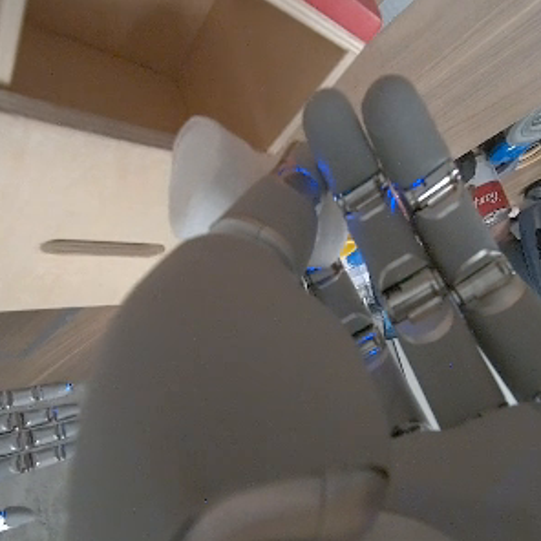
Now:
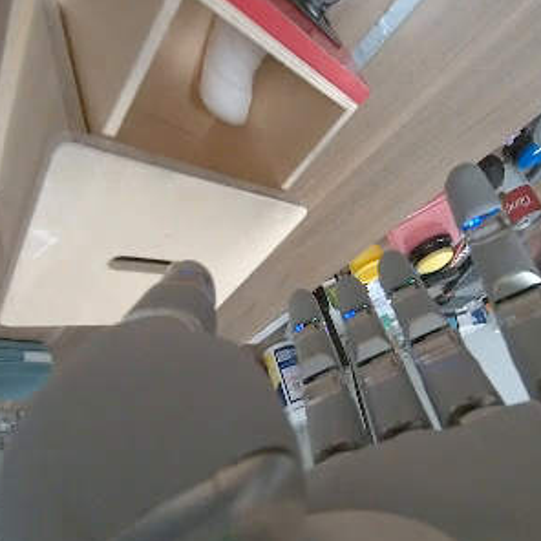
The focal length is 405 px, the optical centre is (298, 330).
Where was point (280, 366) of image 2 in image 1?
hidden
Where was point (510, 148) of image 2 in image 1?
[485, 145]
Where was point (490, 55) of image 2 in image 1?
[469, 67]
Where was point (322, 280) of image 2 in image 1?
hidden
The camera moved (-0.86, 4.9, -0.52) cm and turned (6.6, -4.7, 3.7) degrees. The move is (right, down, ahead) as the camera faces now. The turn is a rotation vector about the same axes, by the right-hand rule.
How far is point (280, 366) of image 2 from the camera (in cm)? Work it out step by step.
Match in image 1: hidden, so can't triangulate
Depth by eye ~ 109.5 cm
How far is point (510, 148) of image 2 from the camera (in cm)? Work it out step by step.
Match in image 1: (485, 145)
Lens distortion: small, but non-square pixels can throw off triangulation
Depth by eye ~ 64.1 cm
